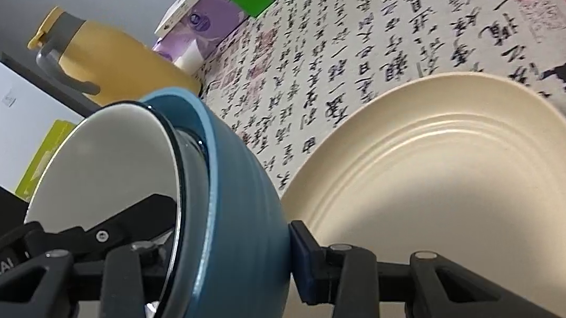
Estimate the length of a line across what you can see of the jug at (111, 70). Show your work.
True span: about 13.6 cm
Edges: (95, 102), (130, 36)
Span in the image = sqrt((130 - 95)^2 + (102 - 36)^2) = 75 px
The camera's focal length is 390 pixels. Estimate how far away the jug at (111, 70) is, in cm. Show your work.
Depth = focal length * true span / span in the image = 390 * 13.6 / 75 = 70.7 cm
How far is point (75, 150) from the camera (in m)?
0.172
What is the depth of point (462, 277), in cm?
7.3
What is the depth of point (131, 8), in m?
3.421
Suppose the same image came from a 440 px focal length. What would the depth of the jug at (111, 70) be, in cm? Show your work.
Depth = focal length * true span / span in the image = 440 * 13.6 / 75 = 79.8 cm
